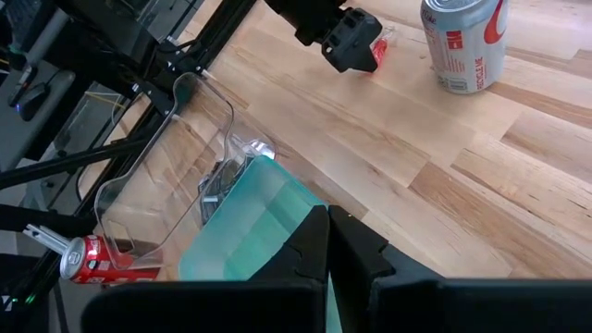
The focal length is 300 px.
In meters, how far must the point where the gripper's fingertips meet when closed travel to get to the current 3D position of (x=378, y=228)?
0.24

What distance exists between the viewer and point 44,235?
0.55m

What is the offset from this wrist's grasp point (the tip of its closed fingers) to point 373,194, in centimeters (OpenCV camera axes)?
(7.2, 1.4, 23.7)

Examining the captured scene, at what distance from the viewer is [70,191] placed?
8.891ft

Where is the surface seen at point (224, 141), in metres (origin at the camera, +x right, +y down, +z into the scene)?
(-0.131, -0.041, 0.507)

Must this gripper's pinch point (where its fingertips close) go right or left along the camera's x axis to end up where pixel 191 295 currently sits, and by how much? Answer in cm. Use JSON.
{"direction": "left", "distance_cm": 2.4}

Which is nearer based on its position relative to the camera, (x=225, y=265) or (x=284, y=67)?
(x=225, y=265)

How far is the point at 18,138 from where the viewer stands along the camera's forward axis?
0.88 m

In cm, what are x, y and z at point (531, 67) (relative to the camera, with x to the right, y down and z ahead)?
(23.5, -10.2, 30.4)

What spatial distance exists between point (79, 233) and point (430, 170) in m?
0.67

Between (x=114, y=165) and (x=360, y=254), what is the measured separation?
70.4 centimetres

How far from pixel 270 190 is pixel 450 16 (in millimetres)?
286

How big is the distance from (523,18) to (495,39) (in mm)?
113

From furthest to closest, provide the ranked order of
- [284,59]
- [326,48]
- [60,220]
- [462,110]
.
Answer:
[60,220], [284,59], [462,110], [326,48]

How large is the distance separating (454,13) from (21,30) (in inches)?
43.31

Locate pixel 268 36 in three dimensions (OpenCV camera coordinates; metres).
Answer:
(-0.060, -0.235, 0.542)

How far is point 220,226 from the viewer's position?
395 millimetres

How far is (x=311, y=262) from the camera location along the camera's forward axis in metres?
0.07

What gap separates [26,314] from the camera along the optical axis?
0.65 metres

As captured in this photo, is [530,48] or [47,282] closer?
[530,48]

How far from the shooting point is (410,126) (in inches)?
13.79

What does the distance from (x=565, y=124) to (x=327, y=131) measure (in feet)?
0.81

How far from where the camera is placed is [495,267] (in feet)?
0.87

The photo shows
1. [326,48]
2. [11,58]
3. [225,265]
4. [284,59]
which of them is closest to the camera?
[326,48]

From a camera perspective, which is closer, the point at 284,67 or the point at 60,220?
the point at 284,67

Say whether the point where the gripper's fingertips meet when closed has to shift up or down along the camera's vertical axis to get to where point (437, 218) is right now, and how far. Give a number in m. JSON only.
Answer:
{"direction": "down", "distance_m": 0.035}

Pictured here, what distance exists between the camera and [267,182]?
16.12 inches
